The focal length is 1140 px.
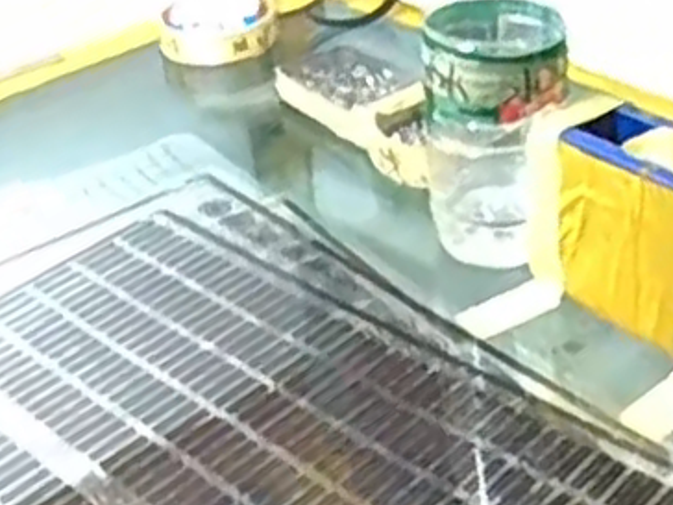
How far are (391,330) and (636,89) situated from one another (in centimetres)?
29.1

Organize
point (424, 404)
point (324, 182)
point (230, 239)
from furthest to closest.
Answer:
point (324, 182) > point (230, 239) > point (424, 404)

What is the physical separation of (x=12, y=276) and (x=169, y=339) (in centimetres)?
10.8

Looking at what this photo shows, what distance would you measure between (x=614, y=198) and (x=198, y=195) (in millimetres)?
245

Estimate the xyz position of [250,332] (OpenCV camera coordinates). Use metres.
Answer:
(-0.039, 0.036, 0.516)

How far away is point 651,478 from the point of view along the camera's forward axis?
42.0 centimetres

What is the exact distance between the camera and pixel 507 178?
0.56 metres

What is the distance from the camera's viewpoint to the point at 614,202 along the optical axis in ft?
1.54

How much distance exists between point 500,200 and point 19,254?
24.7 centimetres

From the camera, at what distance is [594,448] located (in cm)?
43.7

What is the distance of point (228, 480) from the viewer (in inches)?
17.31

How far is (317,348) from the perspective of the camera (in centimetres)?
50.3

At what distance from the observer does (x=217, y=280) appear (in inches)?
21.85

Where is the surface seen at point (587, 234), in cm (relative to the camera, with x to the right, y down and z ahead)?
(10.8, -0.8, 48.7)

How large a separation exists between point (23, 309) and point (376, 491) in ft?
0.70

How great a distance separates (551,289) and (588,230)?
46 millimetres

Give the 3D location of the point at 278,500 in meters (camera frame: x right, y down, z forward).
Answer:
(-0.022, 0.093, 0.428)

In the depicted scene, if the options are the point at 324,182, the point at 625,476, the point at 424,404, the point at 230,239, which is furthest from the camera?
the point at 324,182

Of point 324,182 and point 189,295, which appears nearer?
point 189,295

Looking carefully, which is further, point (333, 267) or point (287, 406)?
point (333, 267)

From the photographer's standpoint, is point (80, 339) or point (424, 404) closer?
point (424, 404)

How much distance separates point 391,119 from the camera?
64.5 centimetres

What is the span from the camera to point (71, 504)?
1.426ft
